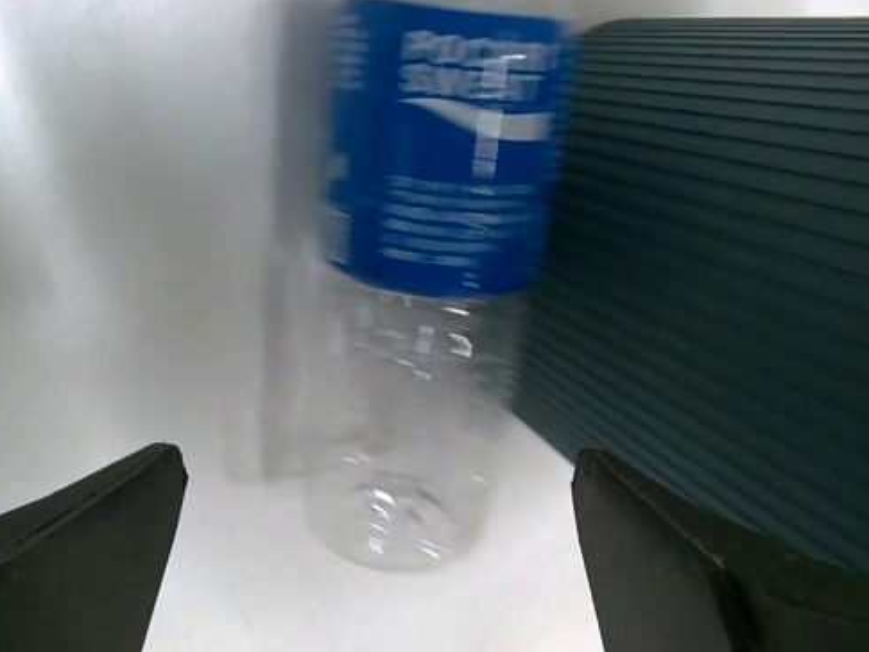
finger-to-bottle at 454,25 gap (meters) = 0.09
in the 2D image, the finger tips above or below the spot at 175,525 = above
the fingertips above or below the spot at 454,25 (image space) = below
